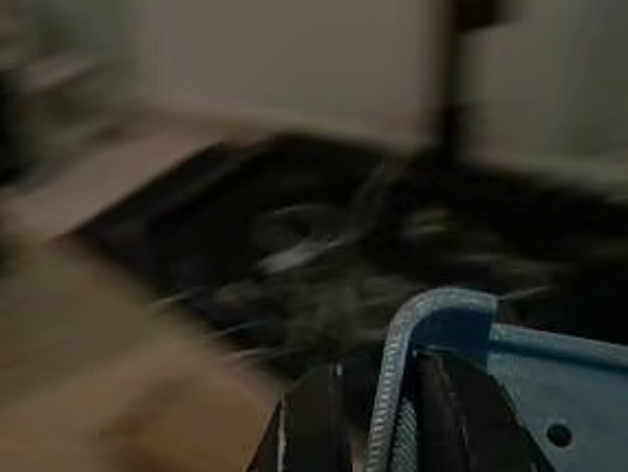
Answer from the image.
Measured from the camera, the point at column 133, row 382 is thirty-two centimetres away.
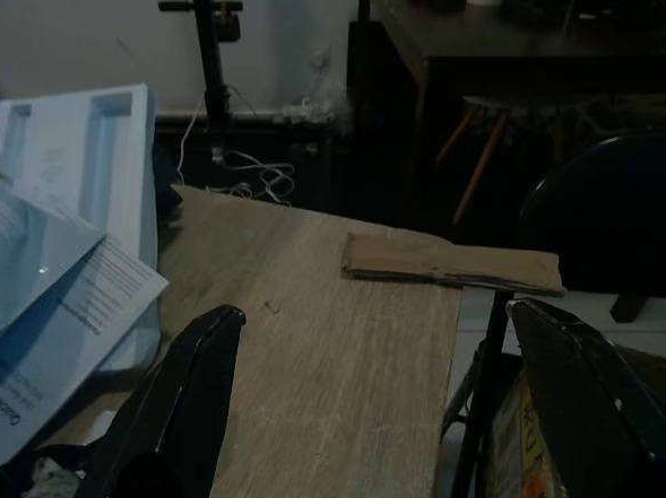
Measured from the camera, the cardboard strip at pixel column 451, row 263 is thirty-one centimetres away.
